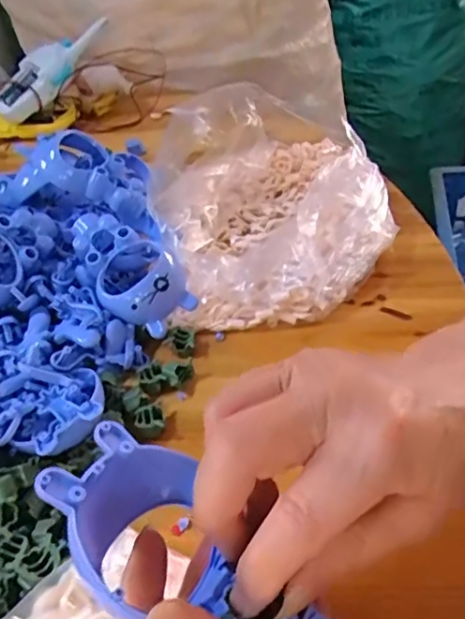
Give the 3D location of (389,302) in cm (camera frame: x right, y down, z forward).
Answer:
(10.9, -0.4, 39.2)

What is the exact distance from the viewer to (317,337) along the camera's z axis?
1.229 ft

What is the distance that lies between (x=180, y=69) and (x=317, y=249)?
50.5 centimetres

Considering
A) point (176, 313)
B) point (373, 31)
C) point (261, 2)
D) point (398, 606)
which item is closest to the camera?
point (398, 606)

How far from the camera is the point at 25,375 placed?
0.336 m

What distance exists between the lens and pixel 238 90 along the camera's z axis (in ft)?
1.593

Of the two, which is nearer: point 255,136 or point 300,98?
point 255,136

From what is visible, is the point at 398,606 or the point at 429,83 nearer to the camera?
the point at 398,606

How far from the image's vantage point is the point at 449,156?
1409 mm

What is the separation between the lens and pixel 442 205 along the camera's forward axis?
117.8cm

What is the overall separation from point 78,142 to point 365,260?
0.251 m

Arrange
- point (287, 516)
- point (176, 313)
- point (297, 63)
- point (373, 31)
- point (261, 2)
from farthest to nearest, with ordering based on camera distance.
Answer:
point (373, 31)
point (297, 63)
point (261, 2)
point (176, 313)
point (287, 516)

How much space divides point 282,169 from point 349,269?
0.541ft

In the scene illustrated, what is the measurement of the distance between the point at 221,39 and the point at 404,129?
0.764 m

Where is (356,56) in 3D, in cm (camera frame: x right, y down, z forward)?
(29.6, -60.1, 137.3)

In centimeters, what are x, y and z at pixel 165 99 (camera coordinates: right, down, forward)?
(-8.5, -26.6, 73.8)

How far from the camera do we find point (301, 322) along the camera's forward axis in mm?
384

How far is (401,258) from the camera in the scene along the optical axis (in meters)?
0.426

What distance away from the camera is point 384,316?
38.2cm

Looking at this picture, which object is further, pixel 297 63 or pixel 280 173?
pixel 297 63

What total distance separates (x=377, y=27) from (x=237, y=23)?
29.25 inches

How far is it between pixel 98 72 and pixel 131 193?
327 millimetres

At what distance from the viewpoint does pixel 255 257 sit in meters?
0.420
